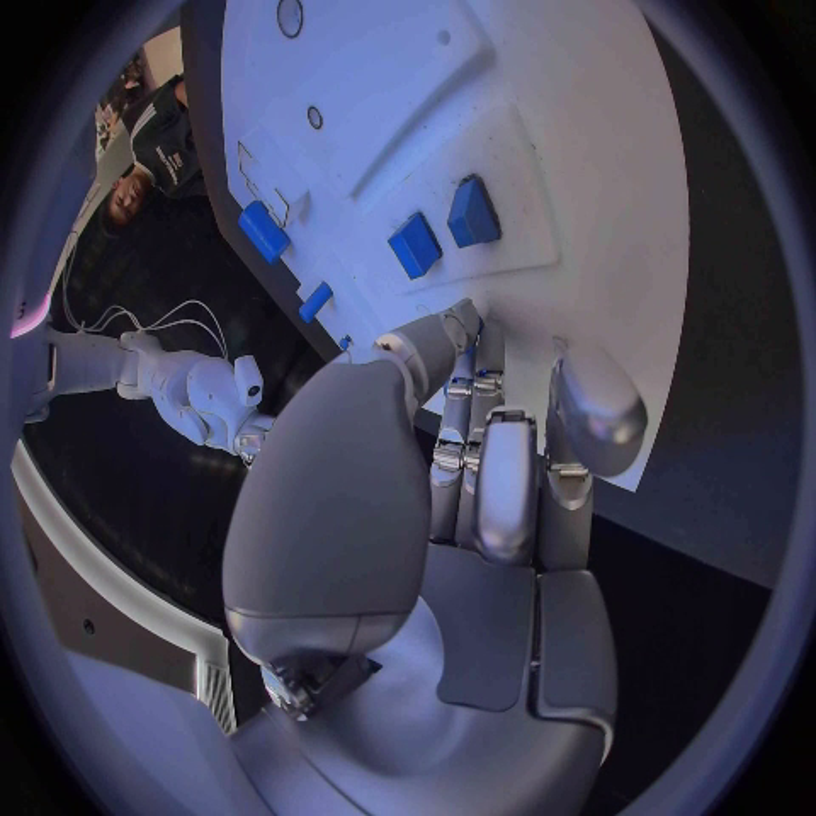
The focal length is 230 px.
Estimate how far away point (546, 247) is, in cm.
7.3
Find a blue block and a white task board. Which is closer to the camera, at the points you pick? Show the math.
Blue block: at (415, 245), depth ≈ 10.0 cm
White task board: at (599, 255), depth ≈ 6.4 cm
Depths: 6.4 < 10.0
Closer: white task board
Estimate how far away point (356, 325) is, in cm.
25.7
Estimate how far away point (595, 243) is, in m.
0.062
